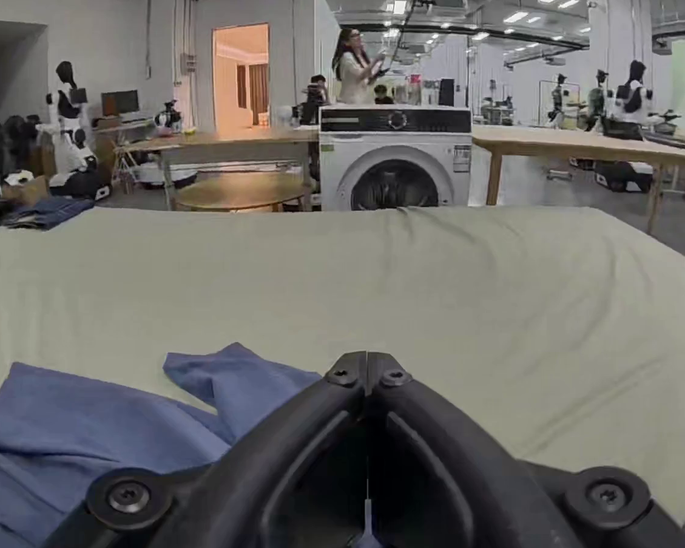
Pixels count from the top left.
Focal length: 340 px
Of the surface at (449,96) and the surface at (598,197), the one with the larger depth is the surface at (449,96).
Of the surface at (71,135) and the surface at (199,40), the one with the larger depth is the surface at (199,40).
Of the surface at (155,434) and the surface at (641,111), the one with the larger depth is the surface at (641,111).
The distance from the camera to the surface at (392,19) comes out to 644 cm.
